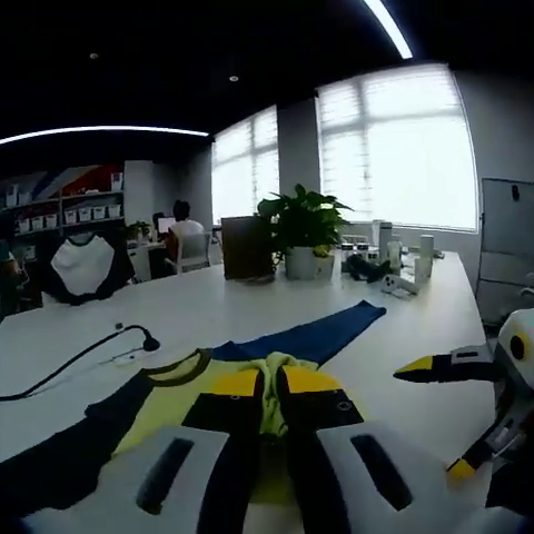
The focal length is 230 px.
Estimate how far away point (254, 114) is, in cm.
312.5
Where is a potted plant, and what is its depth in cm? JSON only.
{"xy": [306, 221], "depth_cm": 87.1}
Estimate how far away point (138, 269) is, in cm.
245.5
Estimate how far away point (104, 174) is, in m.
3.71
